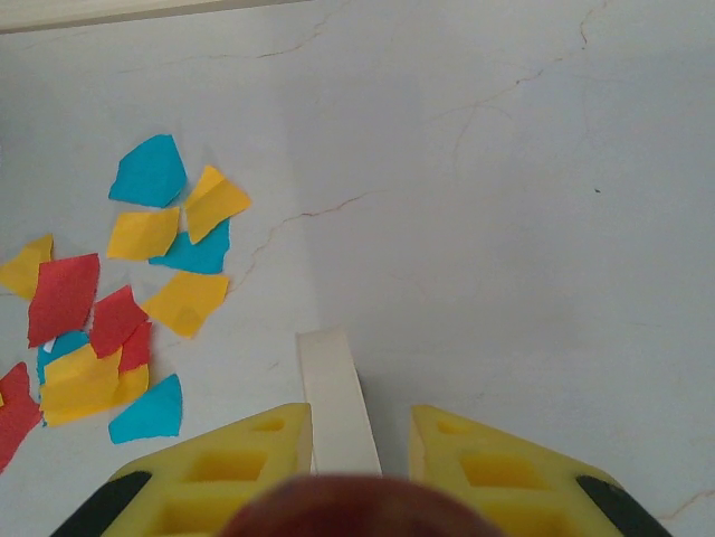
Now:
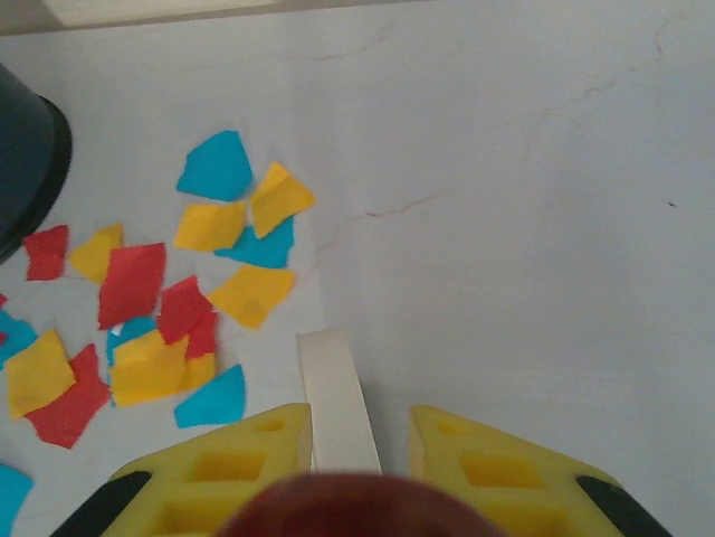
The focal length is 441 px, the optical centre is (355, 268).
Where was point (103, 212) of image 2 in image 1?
[32, 224]
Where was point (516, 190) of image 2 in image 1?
[449, 183]
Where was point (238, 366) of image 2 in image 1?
[174, 376]
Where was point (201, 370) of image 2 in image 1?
[136, 383]
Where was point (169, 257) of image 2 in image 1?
[102, 268]
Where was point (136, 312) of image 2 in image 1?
[68, 327]
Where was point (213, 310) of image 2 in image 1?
[148, 320]
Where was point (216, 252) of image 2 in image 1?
[150, 260]
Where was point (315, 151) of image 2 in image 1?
[250, 152]
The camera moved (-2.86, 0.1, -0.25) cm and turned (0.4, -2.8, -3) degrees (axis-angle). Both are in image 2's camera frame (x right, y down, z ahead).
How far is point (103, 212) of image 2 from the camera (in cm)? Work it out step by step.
In image 1: (32, 224)
Lens distortion: small
Corrected for the turn = (32, 224) rotated by (-0.4, 2.8, 3) degrees = (67, 213)
Shift in x = 67 - 103 = -36 px
Pixels from centre = 67 - 355 = -288 px
Depth = (focal length × move right - pixels from centre × move ahead) / shift = (441 × (-2.86) - (-288) × (-0.25)) / (-36) = (-1261.26 - 72) / (-36) = -1333.26 / (-36) = 37.0 cm
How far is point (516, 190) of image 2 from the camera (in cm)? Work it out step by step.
In image 1: (449, 183)
Lens distortion: small
Corrected for the turn = (449, 183) rotated by (-0.4, 2.8, 3) degrees = (476, 191)
Shift in x = 476 - 516 = -40 px
Pixels from centre = 476 - 355 = 121 px
Depth = (focal length × move right - pixels from centre × move ahead) / shift = (441 × (-2.86) - 121 × (-0.25)) / (-40) = (-1261.26 - (-30.25)) / (-40) = -1231.01 / (-40) = 30.8 cm
